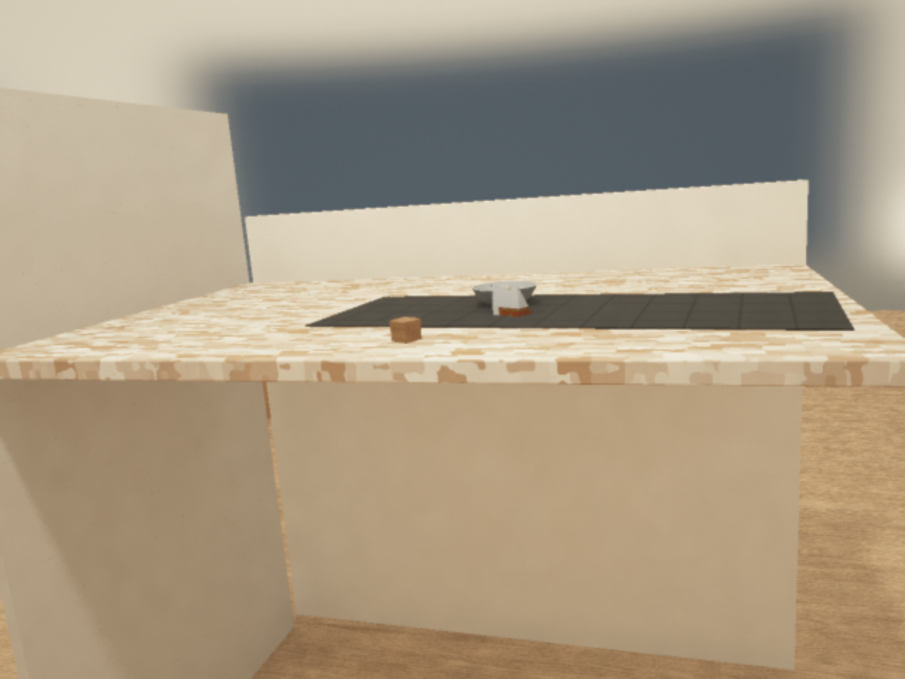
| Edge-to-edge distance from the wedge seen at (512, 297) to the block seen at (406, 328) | 15.3cm |
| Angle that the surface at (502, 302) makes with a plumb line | 0 deg |
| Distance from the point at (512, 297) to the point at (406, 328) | 17.8cm |
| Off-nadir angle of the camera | 78 deg |
